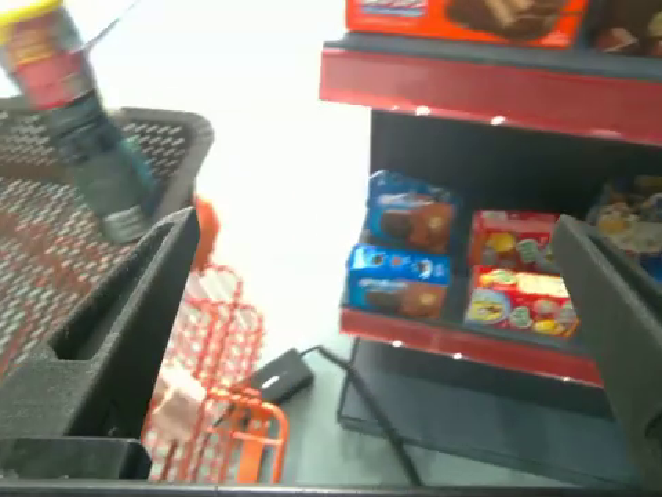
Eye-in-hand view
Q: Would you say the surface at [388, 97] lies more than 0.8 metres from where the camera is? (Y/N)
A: N
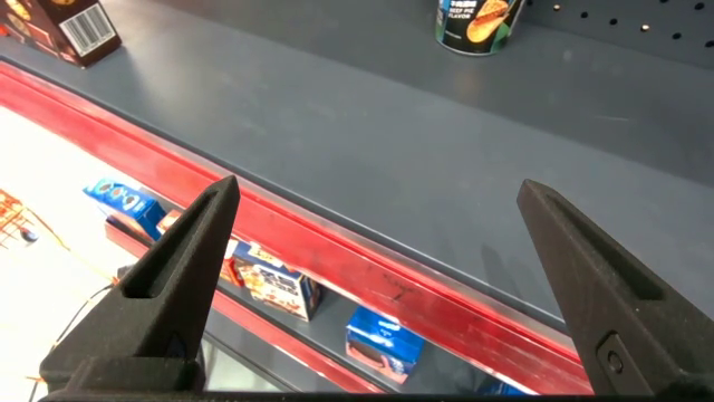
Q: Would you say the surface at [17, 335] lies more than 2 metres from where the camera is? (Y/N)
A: N
